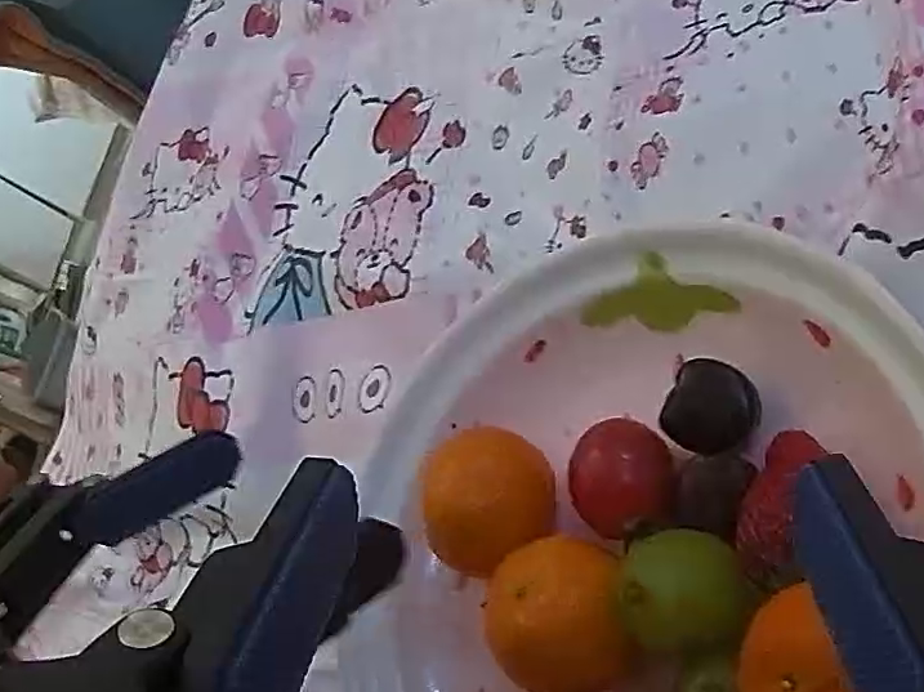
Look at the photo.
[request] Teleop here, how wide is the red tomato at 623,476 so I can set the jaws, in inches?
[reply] About 1.2 in across.
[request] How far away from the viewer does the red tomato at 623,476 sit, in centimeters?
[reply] Roughly 20.6 cm from the viewpoint.
